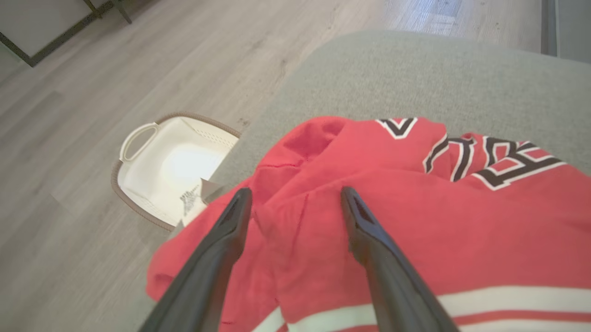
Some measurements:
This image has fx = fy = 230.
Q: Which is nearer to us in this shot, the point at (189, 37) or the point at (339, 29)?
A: point at (339, 29)
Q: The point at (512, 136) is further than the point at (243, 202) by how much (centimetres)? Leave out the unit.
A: 6.6
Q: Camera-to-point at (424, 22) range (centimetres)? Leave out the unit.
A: 84.9
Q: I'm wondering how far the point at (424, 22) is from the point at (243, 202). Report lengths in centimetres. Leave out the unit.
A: 110.2
